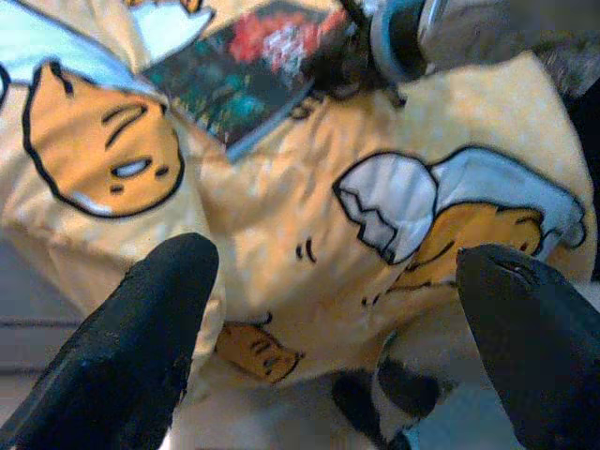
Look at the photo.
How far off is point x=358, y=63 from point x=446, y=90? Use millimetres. ~117 millimetres.
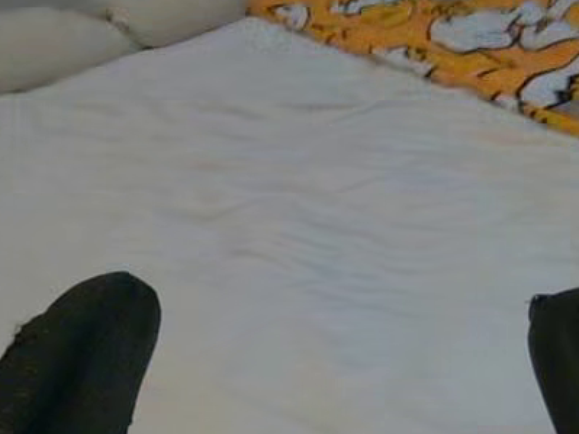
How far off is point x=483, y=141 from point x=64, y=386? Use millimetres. ~584 millimetres.
